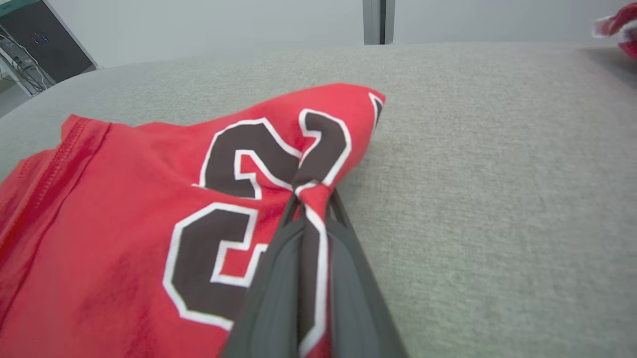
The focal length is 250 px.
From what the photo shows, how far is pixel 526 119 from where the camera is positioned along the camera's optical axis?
0.506 feet

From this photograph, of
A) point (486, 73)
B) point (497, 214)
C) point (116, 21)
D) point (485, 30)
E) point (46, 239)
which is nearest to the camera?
point (497, 214)

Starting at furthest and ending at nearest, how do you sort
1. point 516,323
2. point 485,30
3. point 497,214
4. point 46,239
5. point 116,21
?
point 116,21, point 485,30, point 46,239, point 497,214, point 516,323

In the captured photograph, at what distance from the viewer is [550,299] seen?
90 mm

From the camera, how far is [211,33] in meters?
0.648

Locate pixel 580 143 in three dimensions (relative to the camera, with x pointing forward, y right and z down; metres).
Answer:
(0.135, 0.153, -0.019)

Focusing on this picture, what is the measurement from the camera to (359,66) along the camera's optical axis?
24.0 centimetres

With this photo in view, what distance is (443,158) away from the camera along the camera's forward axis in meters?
0.142

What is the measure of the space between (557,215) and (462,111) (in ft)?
0.285

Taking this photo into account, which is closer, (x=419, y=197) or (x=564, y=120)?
(x=419, y=197)

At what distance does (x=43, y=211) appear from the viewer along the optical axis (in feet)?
0.513

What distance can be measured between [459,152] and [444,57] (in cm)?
14.1

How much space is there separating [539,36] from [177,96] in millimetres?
632

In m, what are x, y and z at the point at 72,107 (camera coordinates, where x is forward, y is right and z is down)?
(0.291, -0.303, -0.085)

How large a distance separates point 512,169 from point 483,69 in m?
0.122

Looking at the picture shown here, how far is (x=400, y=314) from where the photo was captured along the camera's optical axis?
96 millimetres

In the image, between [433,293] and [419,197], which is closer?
[433,293]

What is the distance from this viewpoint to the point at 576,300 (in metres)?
0.088

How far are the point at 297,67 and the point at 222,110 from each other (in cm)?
9.6

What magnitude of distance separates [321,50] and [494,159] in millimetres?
230

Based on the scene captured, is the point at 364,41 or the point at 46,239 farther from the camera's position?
the point at 364,41

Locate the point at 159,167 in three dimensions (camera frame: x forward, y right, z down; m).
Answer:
(0.148, -0.096, -0.005)

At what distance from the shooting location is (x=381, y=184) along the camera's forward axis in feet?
0.447
